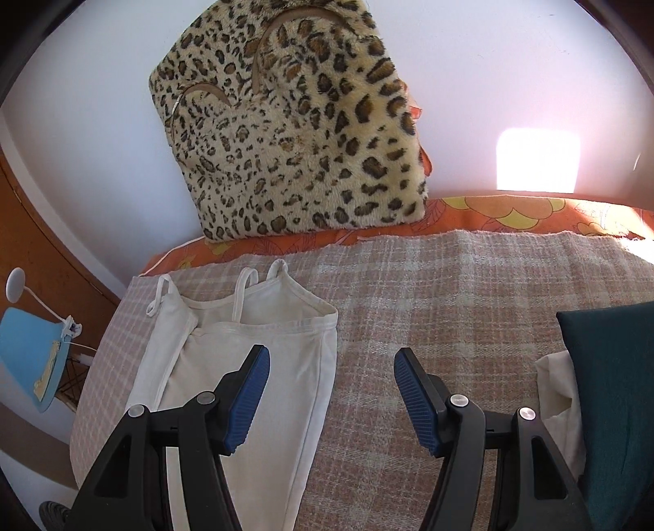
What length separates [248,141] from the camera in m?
0.28

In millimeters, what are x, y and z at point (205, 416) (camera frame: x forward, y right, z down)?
(64, -39, 43)

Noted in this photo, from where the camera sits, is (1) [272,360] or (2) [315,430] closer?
(2) [315,430]

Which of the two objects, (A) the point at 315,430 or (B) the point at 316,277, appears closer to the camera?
(A) the point at 315,430

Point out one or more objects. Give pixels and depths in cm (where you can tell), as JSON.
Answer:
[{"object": "leopard-print bag", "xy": [294, 135], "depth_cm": 25.7}, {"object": "blue lamp", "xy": [29, 360]}]

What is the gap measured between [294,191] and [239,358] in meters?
0.20

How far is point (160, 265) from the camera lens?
495mm

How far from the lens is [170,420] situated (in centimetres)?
6.3

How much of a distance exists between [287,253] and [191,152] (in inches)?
9.28

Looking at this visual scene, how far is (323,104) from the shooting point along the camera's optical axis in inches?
8.51

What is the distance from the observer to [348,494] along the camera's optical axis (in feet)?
0.38

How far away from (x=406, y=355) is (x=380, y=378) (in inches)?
2.84

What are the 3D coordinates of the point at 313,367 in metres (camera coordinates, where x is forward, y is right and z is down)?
(0.188, -0.012, 0.067)

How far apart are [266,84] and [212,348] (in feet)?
0.99

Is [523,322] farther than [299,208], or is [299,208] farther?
[299,208]

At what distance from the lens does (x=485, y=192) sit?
0.30 meters

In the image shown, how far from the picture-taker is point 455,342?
15.5 cm

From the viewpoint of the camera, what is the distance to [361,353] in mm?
179
